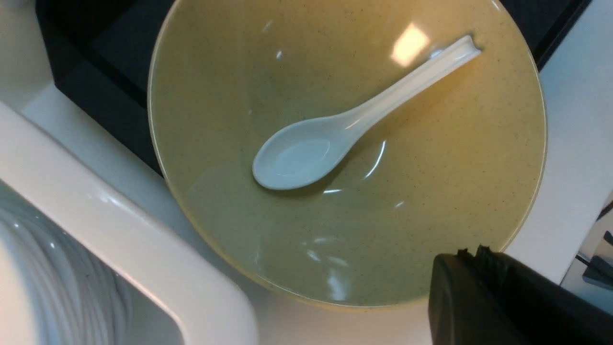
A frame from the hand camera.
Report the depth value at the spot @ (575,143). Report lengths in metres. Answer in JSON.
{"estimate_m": 0.35}
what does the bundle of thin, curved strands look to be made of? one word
plastic
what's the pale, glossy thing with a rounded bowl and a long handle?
a spoon
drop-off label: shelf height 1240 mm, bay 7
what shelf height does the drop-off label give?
1240 mm
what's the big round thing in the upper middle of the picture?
It's a yellowish-tan plate or shallow dish.
